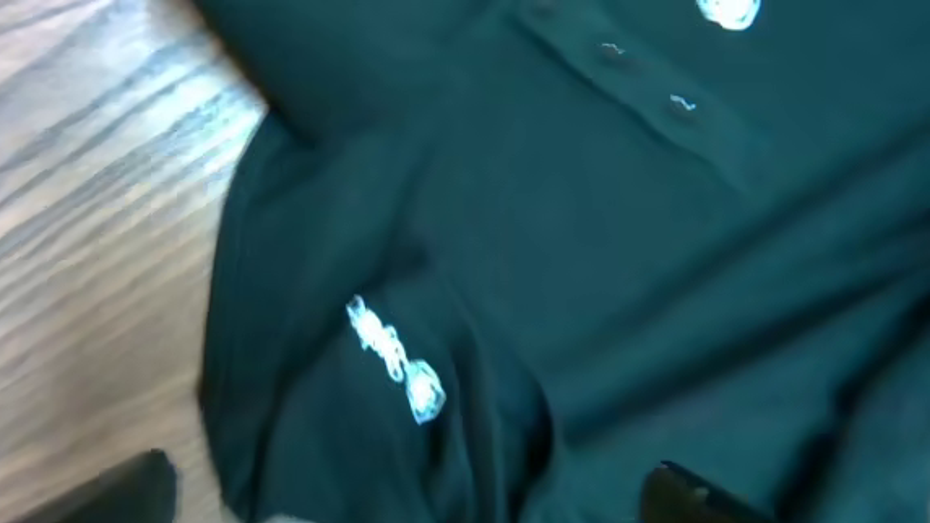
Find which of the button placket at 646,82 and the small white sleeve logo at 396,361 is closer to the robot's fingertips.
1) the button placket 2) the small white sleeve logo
2
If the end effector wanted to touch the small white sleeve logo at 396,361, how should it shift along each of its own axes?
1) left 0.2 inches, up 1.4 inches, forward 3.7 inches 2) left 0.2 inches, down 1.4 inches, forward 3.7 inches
2
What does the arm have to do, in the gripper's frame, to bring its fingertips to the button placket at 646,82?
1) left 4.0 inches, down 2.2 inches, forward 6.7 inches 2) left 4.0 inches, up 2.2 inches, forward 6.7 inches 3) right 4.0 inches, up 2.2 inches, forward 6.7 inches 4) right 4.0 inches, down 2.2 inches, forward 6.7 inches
3
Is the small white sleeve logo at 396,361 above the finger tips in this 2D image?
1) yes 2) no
1
